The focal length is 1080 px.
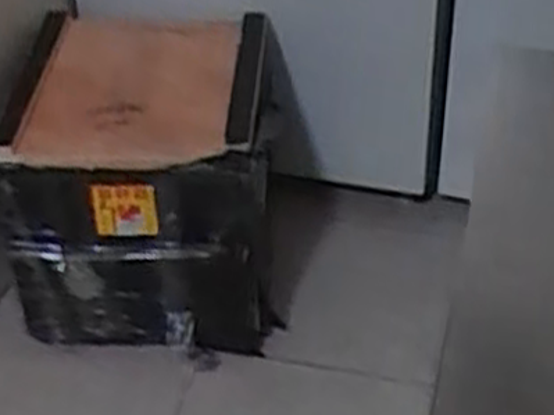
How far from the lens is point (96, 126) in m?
1.576

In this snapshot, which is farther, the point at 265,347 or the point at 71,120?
the point at 265,347

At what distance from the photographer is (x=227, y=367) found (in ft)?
5.780

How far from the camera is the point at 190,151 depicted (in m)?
1.560

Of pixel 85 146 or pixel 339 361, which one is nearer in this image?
pixel 85 146

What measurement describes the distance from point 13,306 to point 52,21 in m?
0.482

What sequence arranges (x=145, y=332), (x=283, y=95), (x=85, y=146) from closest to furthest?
(x=85, y=146)
(x=145, y=332)
(x=283, y=95)

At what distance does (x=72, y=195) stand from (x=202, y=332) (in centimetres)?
31.1

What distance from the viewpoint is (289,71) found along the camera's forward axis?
196.0cm

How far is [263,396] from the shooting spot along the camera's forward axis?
1.729 meters

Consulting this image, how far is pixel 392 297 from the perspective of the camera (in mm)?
1854

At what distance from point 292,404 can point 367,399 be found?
122mm

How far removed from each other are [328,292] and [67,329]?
0.444 meters

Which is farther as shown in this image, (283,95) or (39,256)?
(283,95)

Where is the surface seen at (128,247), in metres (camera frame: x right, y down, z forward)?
(-0.226, 0.061, 1.656)

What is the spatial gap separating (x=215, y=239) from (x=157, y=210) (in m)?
0.099

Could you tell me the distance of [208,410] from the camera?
1713mm

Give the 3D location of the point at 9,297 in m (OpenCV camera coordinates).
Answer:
(-0.421, 0.142, 1.721)

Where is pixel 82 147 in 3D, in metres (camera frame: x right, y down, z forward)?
(-0.279, -0.086, 1.566)

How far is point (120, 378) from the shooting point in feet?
5.723

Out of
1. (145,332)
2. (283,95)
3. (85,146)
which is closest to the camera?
(85,146)

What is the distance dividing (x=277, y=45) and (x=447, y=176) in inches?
15.36

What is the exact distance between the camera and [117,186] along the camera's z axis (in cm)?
157.8
